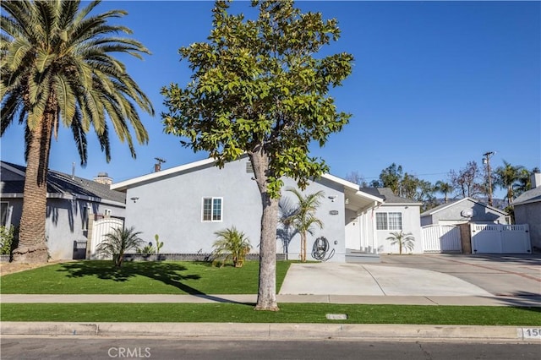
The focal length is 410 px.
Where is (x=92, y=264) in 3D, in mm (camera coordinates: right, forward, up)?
(-7320, 16812, -3460)

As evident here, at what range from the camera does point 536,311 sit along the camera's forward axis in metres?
8.20

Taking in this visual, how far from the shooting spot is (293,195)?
1803 cm

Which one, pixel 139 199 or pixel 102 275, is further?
pixel 139 199

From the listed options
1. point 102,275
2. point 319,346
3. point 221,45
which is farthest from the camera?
point 102,275

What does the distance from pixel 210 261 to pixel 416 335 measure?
12.0 m

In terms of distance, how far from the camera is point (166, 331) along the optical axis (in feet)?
23.6

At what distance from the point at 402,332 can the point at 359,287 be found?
4.71m

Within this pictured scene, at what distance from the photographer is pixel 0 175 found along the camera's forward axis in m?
21.2

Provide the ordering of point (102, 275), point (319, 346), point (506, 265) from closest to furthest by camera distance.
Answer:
point (319, 346), point (102, 275), point (506, 265)

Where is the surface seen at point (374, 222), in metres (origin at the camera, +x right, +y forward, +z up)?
(5.87, 23.16, -2.42)

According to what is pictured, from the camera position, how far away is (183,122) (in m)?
8.95

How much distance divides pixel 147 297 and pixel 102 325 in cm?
306

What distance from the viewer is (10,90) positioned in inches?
574

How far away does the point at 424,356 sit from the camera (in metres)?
5.84

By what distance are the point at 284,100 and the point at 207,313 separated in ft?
14.9

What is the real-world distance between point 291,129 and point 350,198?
39.1 feet

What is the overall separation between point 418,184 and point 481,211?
24.5 m

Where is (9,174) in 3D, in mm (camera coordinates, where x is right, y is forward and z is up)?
(-13519, 21188, 285)

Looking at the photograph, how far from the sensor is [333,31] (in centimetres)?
905

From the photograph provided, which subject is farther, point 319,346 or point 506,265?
point 506,265

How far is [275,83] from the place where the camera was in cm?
794

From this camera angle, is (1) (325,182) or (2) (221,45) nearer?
(2) (221,45)
